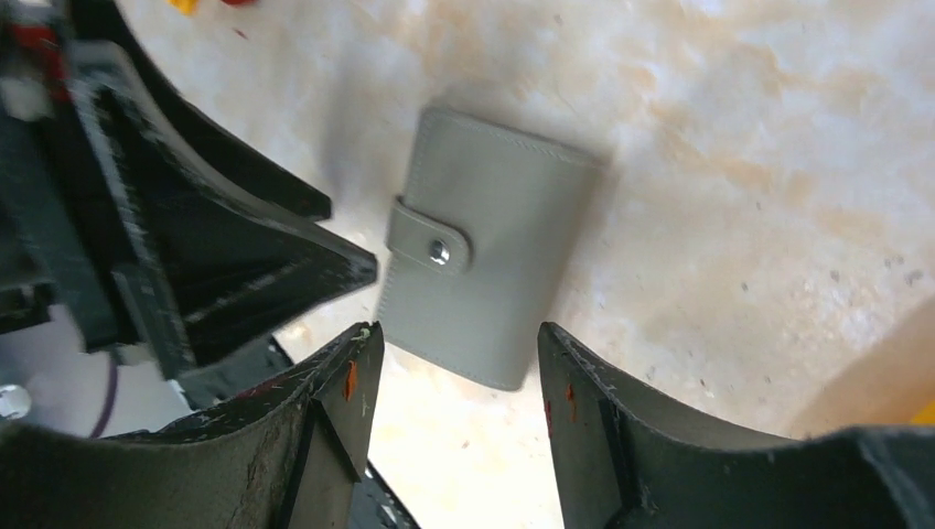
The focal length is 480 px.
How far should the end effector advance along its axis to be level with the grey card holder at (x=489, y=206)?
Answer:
Roughly 0.055 m.
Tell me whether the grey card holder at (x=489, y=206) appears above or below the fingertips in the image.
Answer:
Above.
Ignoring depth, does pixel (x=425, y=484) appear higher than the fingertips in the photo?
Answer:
No.
